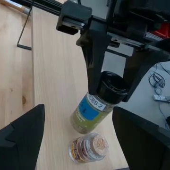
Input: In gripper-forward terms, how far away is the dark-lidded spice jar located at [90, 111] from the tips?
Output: Depth-wise, along the approach, the dark-lidded spice jar located at [90, 111] lies in front of the fingers by 92 mm.
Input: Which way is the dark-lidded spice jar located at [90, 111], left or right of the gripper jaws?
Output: Relative to my fingers, the dark-lidded spice jar located at [90, 111] is on my right.
